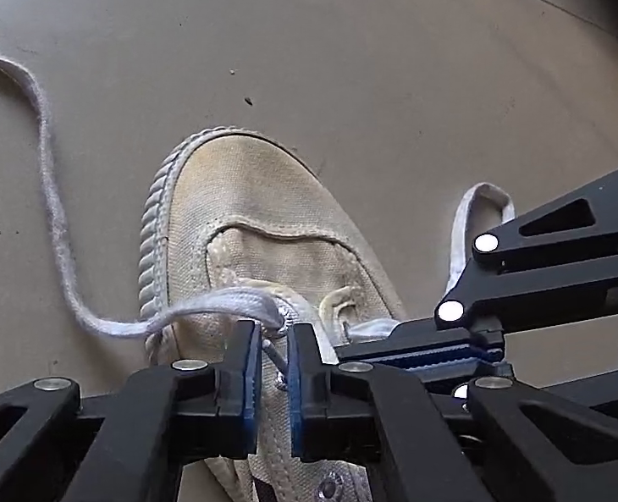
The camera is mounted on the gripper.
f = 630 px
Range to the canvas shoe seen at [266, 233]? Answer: about 0.213 m
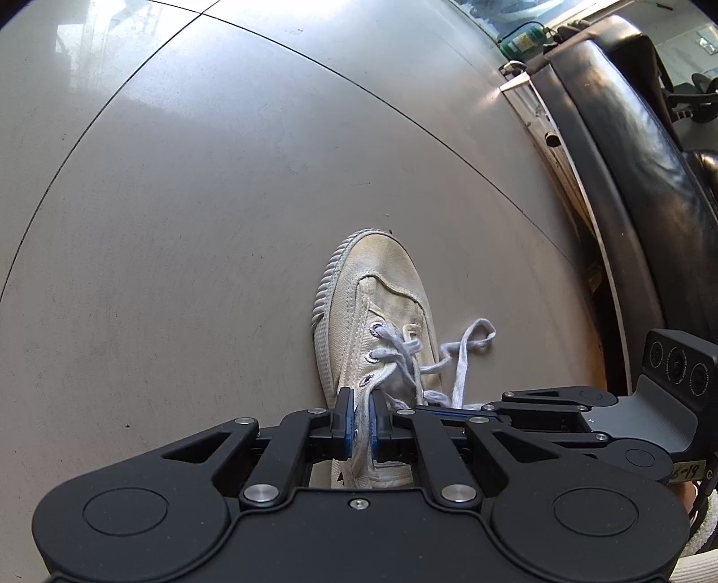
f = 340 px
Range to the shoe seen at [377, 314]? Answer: about 0.212 m
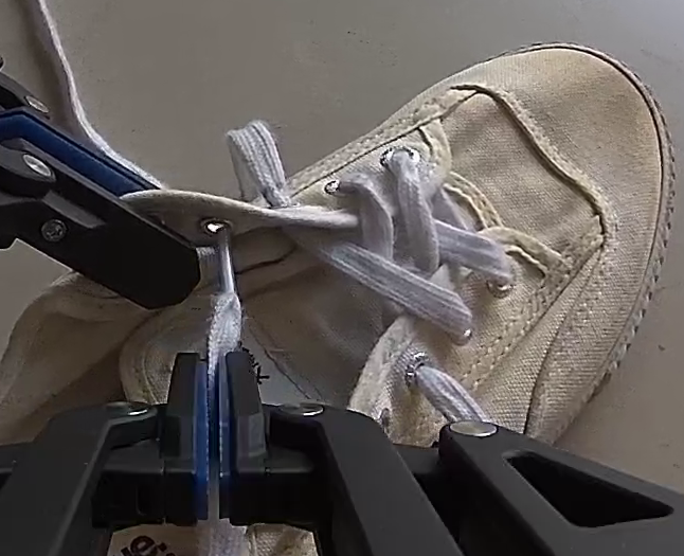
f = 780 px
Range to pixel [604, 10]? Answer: about 0.312 m
